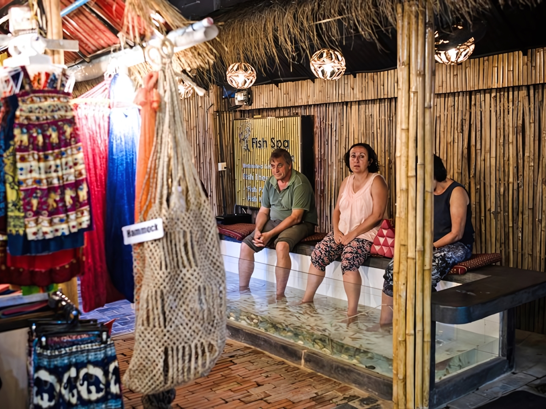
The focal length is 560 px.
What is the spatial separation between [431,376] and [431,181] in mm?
1143

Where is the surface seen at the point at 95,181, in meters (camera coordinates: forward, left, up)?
(2.48, 0.77, 0.10)

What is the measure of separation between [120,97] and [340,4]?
203 cm

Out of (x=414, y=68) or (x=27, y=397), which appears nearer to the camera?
(x=27, y=397)

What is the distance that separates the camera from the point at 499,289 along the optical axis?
11.8ft

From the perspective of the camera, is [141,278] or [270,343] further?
[270,343]

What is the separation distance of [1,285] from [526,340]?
12.6ft

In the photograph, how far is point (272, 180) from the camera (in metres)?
5.70

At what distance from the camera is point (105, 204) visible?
8.21 ft

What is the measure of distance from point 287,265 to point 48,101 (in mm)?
3452

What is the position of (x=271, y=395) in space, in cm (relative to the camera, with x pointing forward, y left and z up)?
(350, 1, -119)

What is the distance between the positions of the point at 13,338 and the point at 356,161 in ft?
11.0

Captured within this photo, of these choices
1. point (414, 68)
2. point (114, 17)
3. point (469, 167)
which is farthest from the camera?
point (469, 167)

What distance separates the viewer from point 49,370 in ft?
6.59

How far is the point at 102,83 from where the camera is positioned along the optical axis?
257 centimetres

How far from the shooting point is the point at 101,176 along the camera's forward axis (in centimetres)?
250

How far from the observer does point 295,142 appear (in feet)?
20.7

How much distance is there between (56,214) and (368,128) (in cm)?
411

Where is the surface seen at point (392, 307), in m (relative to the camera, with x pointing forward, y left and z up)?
(3.52, -0.75, -0.65)

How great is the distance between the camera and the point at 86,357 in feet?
6.77

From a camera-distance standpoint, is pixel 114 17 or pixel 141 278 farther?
pixel 114 17

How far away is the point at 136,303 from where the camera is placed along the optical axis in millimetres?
2141

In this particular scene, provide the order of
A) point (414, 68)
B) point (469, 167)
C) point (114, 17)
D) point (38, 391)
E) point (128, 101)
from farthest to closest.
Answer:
point (469, 167) → point (114, 17) → point (414, 68) → point (128, 101) → point (38, 391)
